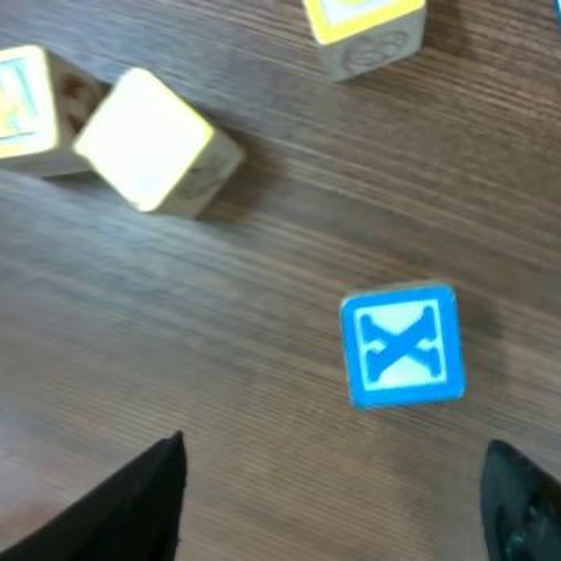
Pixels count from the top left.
**Question:** Hey, is the small wooden cube near x=366, y=30 within 50 mm of your fingertips right now?
**Answer:** No.

